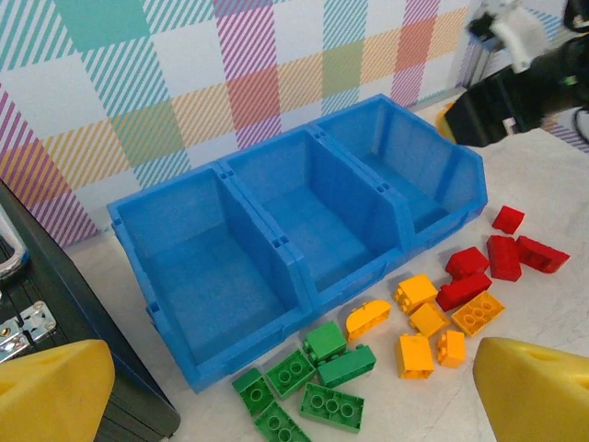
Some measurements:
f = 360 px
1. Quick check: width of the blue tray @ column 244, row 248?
25.2cm
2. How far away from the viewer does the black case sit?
29.2cm
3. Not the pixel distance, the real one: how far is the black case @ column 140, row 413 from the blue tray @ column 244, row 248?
26.8cm
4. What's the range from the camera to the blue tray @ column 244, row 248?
52.6cm
